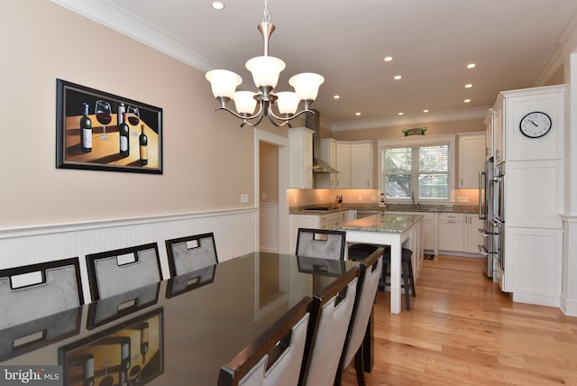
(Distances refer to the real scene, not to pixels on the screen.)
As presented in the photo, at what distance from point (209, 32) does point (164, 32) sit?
445mm

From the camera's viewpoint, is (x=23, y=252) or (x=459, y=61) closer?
(x=23, y=252)

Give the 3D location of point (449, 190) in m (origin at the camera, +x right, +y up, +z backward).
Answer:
(3.42, 0.05, -6.39)

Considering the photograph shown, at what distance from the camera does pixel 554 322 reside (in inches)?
117

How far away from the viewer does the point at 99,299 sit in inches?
62.6

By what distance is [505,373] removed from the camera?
2150 mm

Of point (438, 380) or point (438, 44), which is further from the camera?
point (438, 44)

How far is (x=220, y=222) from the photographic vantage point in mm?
3904

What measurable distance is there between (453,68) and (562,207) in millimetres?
2121

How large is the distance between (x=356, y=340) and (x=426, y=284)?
297 cm

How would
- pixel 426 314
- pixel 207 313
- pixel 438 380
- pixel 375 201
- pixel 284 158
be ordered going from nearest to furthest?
pixel 207 313, pixel 438 380, pixel 426 314, pixel 284 158, pixel 375 201

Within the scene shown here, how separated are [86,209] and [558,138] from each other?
479 cm

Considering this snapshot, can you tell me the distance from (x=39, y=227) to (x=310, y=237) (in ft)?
6.93

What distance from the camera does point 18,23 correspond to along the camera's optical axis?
2.12 m

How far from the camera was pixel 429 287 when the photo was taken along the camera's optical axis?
409 centimetres

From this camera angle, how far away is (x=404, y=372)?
2.16 metres

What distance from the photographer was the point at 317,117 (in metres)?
6.20

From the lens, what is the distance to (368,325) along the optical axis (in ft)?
7.06

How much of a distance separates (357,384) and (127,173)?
2600 mm

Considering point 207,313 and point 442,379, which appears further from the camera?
point 442,379

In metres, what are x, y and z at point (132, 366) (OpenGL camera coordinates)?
(-0.48, -0.54, -0.93)

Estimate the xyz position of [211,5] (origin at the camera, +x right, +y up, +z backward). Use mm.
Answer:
(-674, 1636, -2631)

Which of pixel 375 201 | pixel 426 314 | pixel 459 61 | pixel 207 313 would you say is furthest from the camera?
pixel 375 201
